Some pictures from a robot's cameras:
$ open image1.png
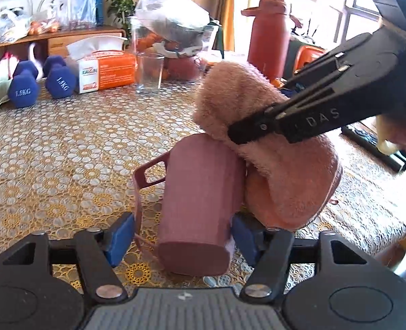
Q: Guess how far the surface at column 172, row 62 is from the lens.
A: 56.1 cm
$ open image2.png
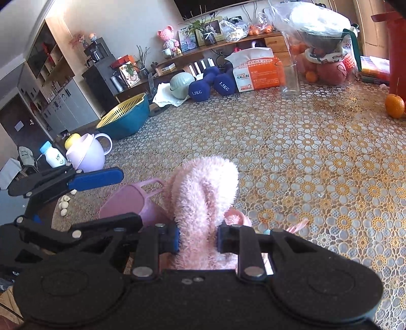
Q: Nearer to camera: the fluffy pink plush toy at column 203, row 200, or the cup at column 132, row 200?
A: the fluffy pink plush toy
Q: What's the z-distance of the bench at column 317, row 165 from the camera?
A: 23.0 cm
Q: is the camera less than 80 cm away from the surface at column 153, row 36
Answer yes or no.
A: no
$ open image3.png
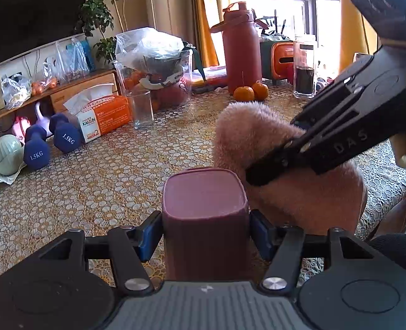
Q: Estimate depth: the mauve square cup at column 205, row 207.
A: 12.3 cm
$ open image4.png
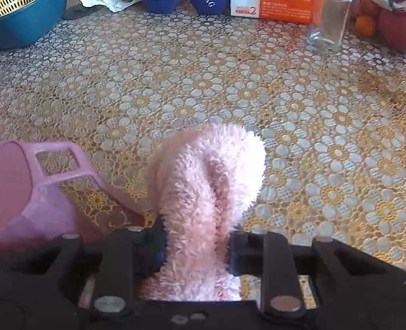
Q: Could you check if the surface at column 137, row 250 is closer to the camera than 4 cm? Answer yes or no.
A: no
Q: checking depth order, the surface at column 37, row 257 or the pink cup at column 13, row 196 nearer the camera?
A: the surface at column 37, row 257
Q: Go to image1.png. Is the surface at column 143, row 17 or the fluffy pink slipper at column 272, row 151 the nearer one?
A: the fluffy pink slipper at column 272, row 151
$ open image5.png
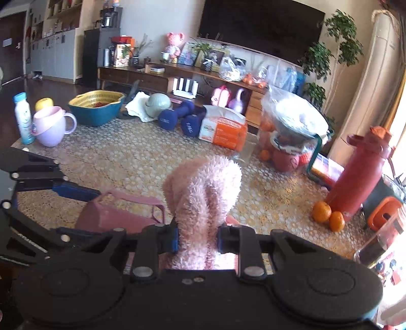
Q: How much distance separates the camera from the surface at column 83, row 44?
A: 206.3 cm
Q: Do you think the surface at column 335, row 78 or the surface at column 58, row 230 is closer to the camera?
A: the surface at column 58, row 230
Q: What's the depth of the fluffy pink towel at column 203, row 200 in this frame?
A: 11.8 cm
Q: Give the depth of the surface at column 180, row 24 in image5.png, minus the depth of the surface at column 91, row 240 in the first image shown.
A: 159.7 cm
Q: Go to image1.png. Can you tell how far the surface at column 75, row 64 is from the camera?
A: 42.7 cm
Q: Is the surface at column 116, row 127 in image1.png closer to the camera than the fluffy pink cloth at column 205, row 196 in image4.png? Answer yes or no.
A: no
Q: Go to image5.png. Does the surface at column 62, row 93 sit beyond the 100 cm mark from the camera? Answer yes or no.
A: yes
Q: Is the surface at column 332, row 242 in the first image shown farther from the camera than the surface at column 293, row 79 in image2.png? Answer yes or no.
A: no
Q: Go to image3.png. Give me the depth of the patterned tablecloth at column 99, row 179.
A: 36.0 cm
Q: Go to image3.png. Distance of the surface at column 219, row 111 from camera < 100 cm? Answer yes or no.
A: yes
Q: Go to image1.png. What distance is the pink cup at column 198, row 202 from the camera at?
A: 17.1 cm
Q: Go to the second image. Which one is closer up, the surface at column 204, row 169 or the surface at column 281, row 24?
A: the surface at column 204, row 169
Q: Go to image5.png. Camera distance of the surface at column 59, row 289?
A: 3.6 cm
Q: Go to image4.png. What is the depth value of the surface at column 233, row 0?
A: 37.9 cm
